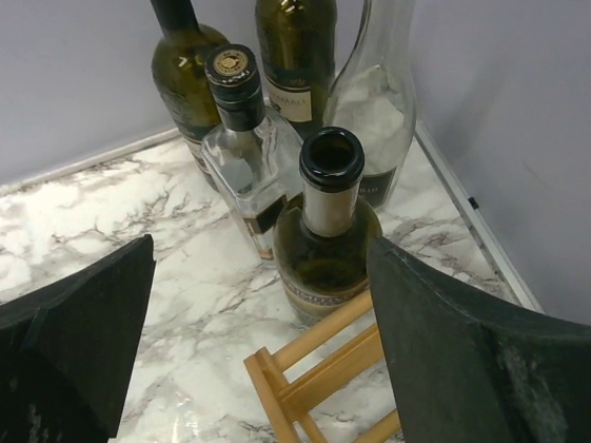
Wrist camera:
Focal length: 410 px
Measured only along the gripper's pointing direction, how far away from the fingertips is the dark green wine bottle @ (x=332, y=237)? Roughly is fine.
5 centimetres.
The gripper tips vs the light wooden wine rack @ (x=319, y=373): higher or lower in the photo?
Higher.
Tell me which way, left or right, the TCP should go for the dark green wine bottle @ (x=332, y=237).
Right.
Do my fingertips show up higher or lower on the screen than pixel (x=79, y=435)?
Higher.
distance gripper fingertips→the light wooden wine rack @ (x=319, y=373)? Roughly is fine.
15 centimetres.
